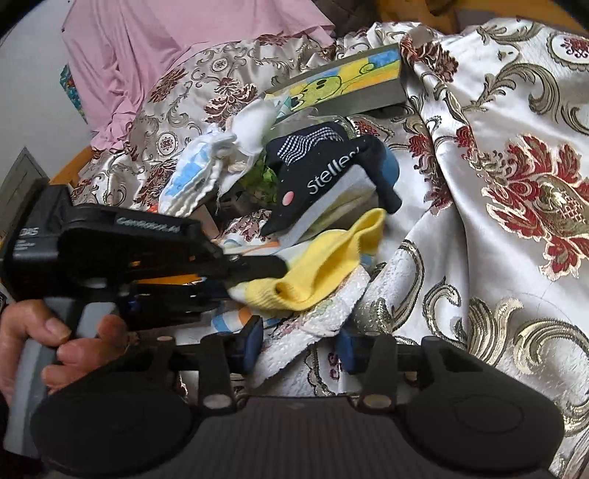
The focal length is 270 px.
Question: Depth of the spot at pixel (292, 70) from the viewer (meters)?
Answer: 0.608 m

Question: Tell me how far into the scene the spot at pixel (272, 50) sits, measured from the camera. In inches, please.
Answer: 23.8 in

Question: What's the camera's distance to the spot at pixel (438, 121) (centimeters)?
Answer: 22.3 cm

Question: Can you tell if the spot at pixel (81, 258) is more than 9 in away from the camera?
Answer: no

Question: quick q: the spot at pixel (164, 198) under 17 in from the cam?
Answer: yes

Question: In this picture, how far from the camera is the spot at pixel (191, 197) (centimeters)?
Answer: 25.9 cm

